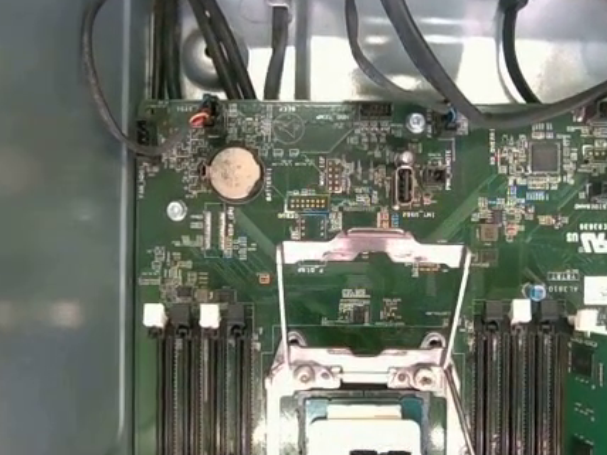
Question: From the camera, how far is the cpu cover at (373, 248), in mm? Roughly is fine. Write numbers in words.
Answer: two hundred twenty millimetres

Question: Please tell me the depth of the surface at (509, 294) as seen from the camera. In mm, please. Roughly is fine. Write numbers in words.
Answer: two hundred sixteen millimetres

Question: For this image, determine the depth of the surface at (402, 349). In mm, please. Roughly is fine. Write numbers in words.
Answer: two hundred fourteen millimetres

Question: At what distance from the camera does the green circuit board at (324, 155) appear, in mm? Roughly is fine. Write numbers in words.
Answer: two hundred twenty-five millimetres

